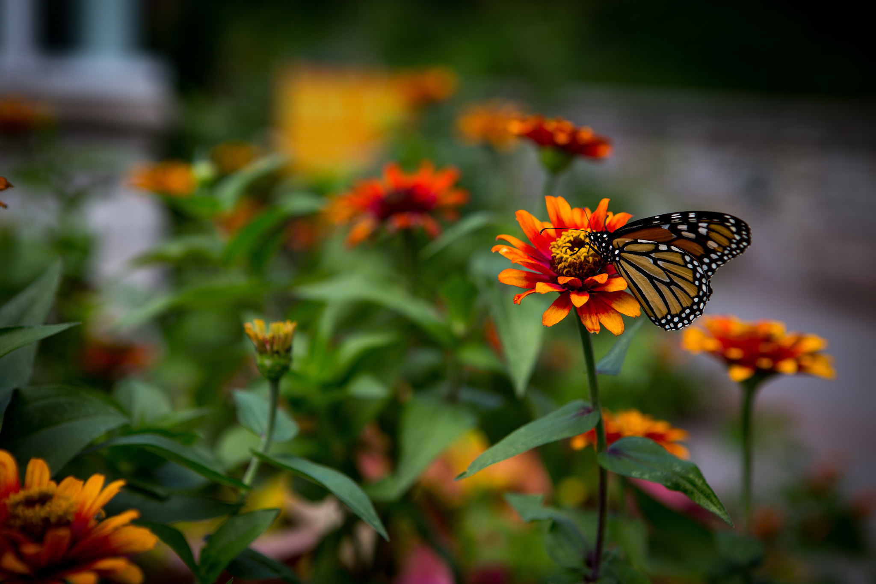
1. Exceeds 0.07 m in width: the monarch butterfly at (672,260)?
No
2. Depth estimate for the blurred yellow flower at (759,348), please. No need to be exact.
0.35 m
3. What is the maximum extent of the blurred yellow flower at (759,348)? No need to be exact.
0.06 m
